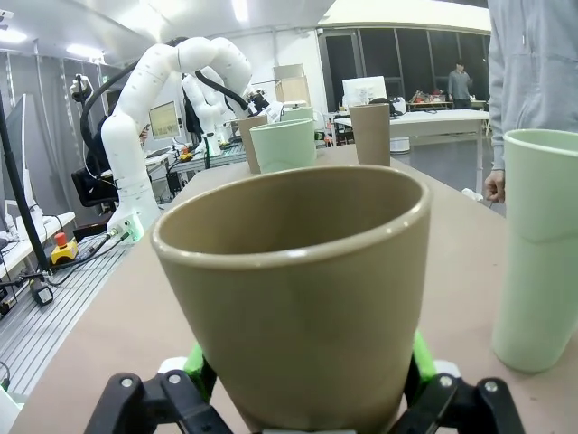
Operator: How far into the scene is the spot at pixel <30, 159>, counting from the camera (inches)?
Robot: 120.6 inches
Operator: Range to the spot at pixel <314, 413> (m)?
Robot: 0.078 meters
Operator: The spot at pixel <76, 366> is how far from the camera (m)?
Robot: 0.255 meters
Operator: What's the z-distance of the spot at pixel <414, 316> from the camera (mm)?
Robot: 78 millimeters
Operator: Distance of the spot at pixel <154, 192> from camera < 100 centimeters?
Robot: nope
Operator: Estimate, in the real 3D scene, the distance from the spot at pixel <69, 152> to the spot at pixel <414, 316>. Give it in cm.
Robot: 531.0 centimeters
